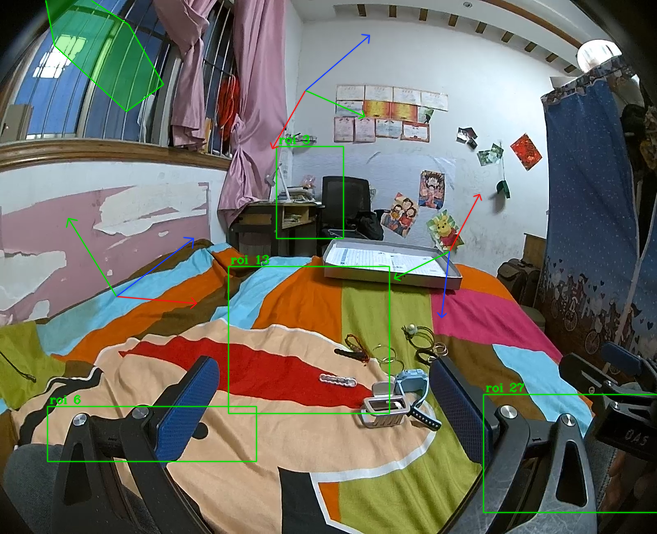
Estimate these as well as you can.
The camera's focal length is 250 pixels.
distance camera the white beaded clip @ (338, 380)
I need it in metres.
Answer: ~0.364 metres
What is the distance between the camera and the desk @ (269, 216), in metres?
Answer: ~1.377 metres
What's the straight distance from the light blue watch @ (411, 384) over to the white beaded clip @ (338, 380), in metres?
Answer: ~0.112 metres
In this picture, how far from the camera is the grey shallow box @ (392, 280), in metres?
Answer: ~0.569 metres
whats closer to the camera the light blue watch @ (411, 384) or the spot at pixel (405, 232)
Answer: the light blue watch @ (411, 384)
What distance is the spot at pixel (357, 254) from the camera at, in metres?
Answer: ~0.733 metres
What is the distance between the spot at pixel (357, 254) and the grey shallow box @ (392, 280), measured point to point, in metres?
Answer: ~0.192 metres
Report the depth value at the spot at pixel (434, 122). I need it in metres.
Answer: ~1.919 metres
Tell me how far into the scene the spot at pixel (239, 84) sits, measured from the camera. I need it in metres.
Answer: ~1.199 metres
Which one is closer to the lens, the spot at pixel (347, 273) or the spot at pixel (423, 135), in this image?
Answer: the spot at pixel (347, 273)
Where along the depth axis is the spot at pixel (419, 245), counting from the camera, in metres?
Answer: ~2.325 metres
